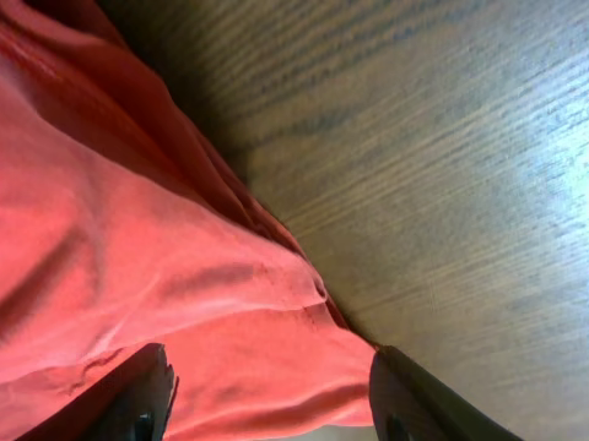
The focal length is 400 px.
Please tell me the depth of pixel (x=328, y=20) as seen from the camera.
[1] 7.7cm
[2] 15.2cm
[3] 5.4cm
[4] 10.8cm
[4]
Between pixel (x=409, y=212) and pixel (x=9, y=347), what's closest to the camera?
[1] pixel (x=9, y=347)
[2] pixel (x=409, y=212)
[2]
Estimate depth: pixel (x=248, y=60).
[1] 11.6cm
[2] 24.6cm
[3] 52.1cm
[4] 110.6cm
[1]
What's the difference between how far pixel (x=63, y=199) is and how far pixel (x=307, y=99) is from the camera?
2.1cm
How far do you reckon pixel (x=328, y=20) is from pixel (x=307, y=99)?
[1] 2.3cm
[2] 1.1cm
[3] 0.5cm
[1]
Estimate the true distance between pixel (x=563, y=74) and pixel (x=248, y=60).
[1] 18.5cm
[2] 39.7cm
[3] 4.0cm
[4] 8.6cm
[4]
